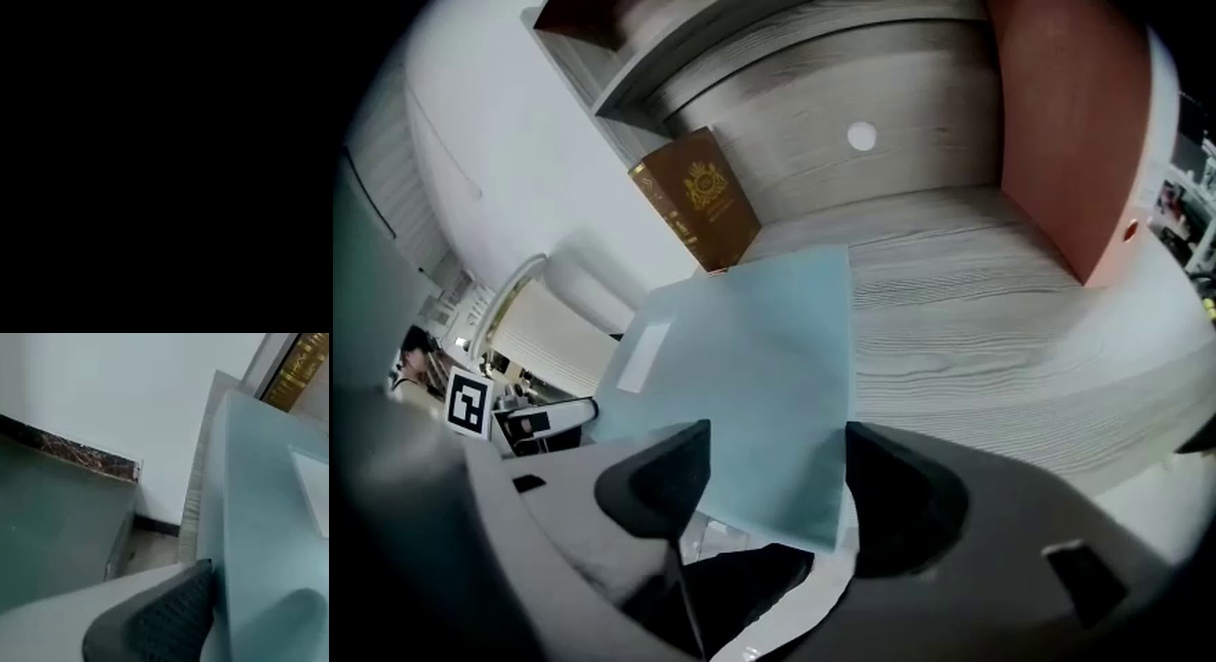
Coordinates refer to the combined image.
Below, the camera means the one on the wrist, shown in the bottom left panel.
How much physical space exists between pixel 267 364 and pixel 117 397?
0.362 m

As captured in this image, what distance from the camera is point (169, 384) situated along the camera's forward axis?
447 millimetres

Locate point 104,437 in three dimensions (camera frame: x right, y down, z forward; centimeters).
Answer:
(-16.4, -15.0, 60.5)

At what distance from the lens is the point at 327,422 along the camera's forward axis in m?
0.398

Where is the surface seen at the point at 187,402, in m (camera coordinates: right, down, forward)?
(0.039, -0.207, 0.467)

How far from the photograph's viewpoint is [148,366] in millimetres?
432

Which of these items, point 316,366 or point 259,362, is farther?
point 259,362

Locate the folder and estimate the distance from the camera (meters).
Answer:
(283, 511), 0.106 meters

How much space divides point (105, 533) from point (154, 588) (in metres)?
0.562

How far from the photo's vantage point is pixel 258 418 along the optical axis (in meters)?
0.141

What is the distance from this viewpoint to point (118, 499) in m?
0.675

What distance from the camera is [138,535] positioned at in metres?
0.901

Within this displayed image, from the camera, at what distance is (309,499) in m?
0.110

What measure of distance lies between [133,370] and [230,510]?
17.72 inches

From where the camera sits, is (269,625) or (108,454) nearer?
(269,625)

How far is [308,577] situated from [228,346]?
0.421 m

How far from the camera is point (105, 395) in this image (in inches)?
20.20

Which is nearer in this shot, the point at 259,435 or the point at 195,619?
the point at 195,619
